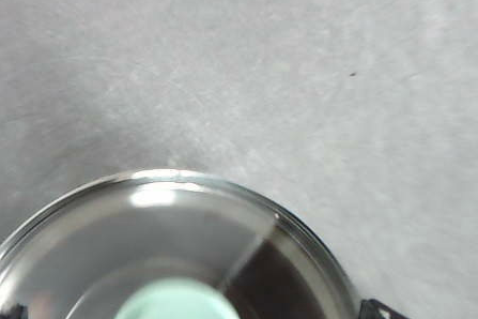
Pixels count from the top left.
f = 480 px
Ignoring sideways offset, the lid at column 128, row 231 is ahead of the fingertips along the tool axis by 8.8 centimetres.
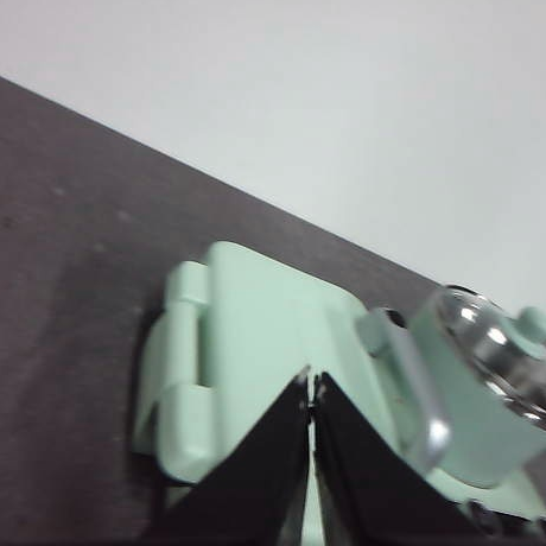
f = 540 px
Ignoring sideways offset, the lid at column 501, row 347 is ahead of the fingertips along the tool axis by 29.5 centimetres.
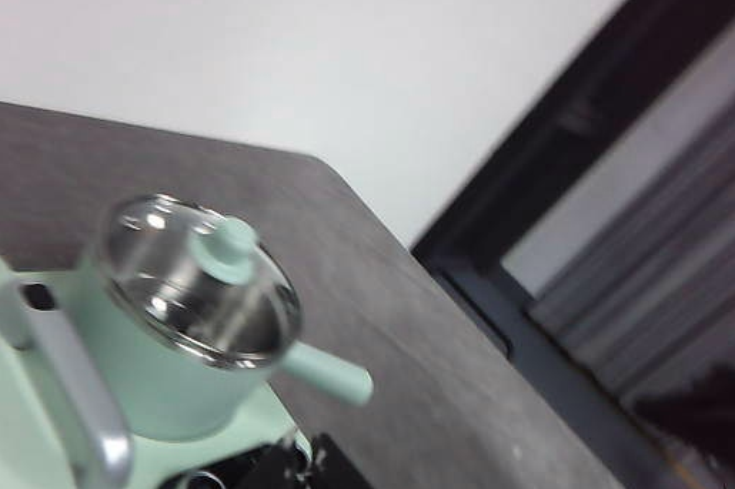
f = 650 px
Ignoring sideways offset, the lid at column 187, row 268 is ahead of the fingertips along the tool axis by 29.9 centimetres.
